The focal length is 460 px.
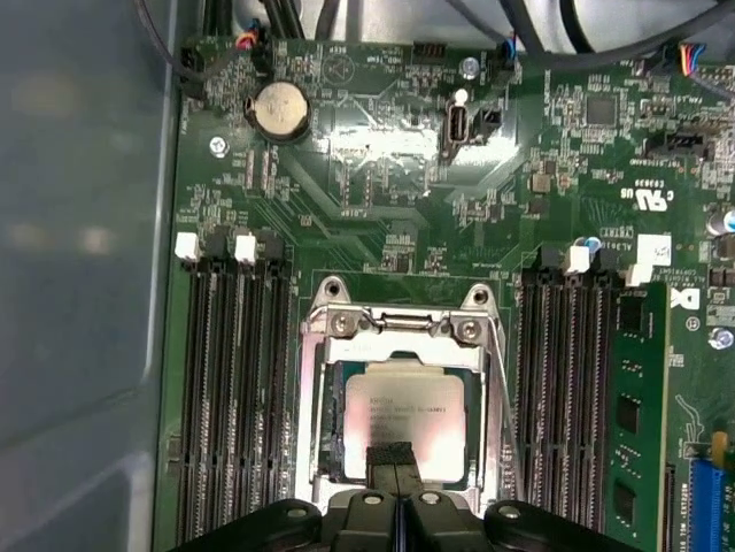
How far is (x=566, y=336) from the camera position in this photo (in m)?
0.168

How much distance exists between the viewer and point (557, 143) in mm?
174

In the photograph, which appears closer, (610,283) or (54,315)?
(54,315)

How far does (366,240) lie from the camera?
6.81 inches

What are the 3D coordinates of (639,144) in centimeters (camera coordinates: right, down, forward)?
(10.6, -5.3, 17.4)

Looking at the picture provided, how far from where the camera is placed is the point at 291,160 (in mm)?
174

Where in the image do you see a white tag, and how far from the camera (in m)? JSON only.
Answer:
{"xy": [651, 247], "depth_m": 0.173}

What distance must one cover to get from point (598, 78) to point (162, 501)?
232 mm

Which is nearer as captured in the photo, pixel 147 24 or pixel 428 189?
pixel 147 24

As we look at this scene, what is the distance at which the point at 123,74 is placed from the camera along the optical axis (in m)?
0.140

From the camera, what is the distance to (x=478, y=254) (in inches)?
6.81

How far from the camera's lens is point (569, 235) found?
0.173 metres

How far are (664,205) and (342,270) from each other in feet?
0.414

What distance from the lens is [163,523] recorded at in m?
0.168

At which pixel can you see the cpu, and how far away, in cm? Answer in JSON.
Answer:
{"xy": [403, 426], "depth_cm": 16.3}

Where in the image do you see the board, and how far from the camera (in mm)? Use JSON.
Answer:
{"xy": [379, 171], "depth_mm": 174}

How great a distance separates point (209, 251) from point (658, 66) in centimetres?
17.9

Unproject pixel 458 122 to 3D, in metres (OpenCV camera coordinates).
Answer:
(0.033, -0.056, 0.162)

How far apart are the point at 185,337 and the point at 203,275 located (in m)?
0.025
